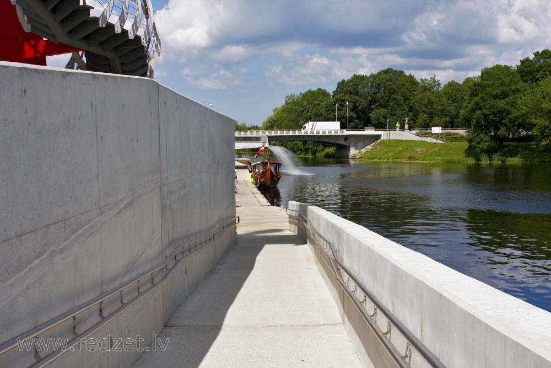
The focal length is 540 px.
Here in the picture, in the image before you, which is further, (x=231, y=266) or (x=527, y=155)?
(x=527, y=155)

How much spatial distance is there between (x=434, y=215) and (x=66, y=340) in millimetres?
26511

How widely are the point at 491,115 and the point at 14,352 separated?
7035 centimetres

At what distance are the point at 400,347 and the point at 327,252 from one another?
4506mm

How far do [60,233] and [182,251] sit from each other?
4.01m

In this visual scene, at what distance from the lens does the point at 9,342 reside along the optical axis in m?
3.02

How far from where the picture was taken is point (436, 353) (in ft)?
11.6

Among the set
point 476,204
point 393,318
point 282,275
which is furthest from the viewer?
point 476,204

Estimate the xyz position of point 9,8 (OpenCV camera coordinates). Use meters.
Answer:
(-5.99, -3.96, 12.22)

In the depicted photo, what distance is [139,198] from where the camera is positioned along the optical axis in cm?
573

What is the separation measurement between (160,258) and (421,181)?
4346 cm

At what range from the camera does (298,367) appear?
5156 millimetres

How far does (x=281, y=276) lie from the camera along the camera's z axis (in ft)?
32.1

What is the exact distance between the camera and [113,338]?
15.6 ft

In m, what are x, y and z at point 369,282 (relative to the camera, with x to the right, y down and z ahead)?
(0.95, 0.98, 5.44)

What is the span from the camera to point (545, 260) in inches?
711

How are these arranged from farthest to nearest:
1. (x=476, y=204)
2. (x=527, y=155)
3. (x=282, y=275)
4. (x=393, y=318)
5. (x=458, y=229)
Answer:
1. (x=527, y=155)
2. (x=476, y=204)
3. (x=458, y=229)
4. (x=282, y=275)
5. (x=393, y=318)

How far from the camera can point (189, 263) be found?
27.3 ft

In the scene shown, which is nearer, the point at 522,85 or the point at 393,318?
the point at 393,318

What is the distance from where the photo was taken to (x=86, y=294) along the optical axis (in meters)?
4.26

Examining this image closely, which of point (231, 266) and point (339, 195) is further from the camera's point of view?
point (339, 195)

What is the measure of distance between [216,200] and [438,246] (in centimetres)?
1163

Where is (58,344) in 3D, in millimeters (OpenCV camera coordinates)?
(-1486, 1095, 3717)
